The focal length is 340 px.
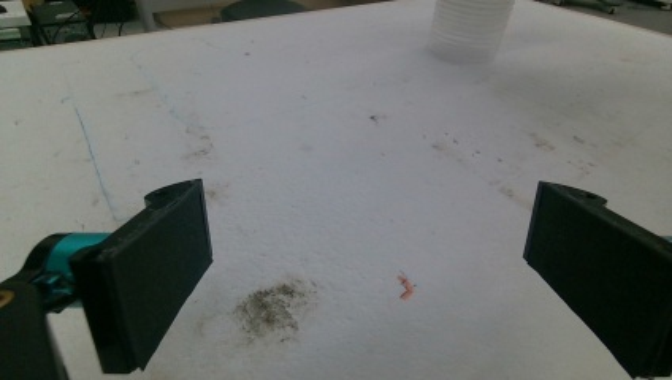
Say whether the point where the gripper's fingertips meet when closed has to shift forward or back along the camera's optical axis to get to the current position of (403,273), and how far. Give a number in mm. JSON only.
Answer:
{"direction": "forward", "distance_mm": 31}

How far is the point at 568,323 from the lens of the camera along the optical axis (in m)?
0.130

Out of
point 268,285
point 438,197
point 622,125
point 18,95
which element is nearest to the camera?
point 268,285

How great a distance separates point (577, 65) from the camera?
15.16 inches

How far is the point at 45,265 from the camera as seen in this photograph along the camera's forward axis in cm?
7.0

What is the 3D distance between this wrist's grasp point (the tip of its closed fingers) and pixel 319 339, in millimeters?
49

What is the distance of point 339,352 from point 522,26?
1.854 ft

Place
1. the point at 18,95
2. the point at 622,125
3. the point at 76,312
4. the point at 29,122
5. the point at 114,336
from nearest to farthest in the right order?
the point at 114,336 < the point at 76,312 < the point at 29,122 < the point at 18,95 < the point at 622,125

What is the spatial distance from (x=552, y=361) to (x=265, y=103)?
0.223 metres

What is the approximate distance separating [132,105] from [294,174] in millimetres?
139

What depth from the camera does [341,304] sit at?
13.0 centimetres

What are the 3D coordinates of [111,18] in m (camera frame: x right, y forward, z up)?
(-1.104, 1.686, 0.849)

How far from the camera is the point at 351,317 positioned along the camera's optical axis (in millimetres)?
126

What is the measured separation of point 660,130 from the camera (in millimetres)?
269

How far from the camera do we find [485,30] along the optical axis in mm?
313

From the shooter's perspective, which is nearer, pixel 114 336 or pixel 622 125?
pixel 114 336

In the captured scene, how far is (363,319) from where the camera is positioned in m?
0.126

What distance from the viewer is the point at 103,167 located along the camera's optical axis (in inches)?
7.25

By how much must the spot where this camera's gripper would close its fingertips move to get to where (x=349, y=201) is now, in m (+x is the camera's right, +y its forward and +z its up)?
(-0.003, 0.064, 0.000)

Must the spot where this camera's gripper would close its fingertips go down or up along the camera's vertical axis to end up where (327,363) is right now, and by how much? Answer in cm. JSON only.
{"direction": "down", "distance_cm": 5.1}

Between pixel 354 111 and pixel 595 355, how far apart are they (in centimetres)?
19.4

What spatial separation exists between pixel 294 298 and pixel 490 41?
0.310m

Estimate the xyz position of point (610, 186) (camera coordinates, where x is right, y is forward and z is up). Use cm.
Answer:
(16.5, 20.3, 0.2)

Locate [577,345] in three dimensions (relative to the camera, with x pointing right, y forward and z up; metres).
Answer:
(0.088, 0.123, -0.057)

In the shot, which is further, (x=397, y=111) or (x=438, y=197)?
(x=397, y=111)

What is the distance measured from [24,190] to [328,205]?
0.148 meters

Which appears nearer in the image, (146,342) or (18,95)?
(146,342)
